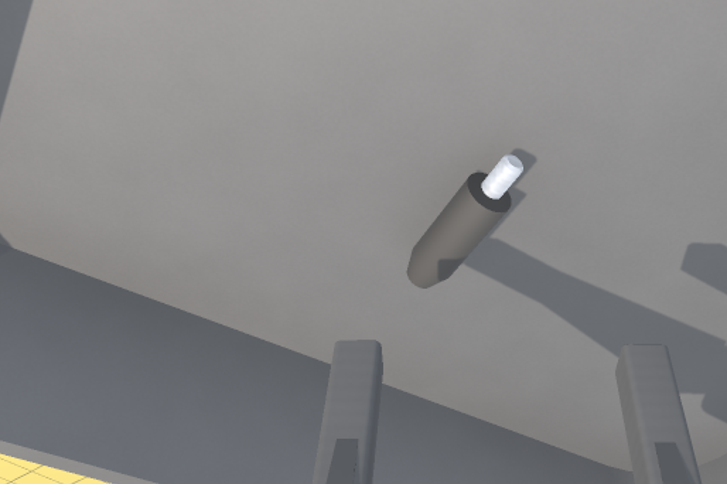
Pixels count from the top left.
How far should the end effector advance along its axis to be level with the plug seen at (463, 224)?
35 millimeters.
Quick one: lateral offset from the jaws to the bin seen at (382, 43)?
24 millimeters left.
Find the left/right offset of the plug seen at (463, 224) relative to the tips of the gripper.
8 millimeters left.
